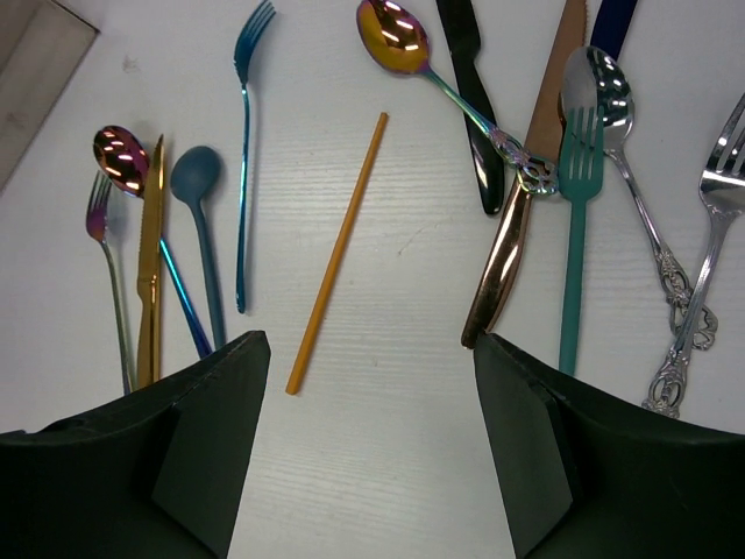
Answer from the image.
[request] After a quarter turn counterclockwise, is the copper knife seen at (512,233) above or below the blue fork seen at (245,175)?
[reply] above
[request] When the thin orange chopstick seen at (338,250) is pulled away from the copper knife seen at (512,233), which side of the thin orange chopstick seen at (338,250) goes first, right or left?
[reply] left
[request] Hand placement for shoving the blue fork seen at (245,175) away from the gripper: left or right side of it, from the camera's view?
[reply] right
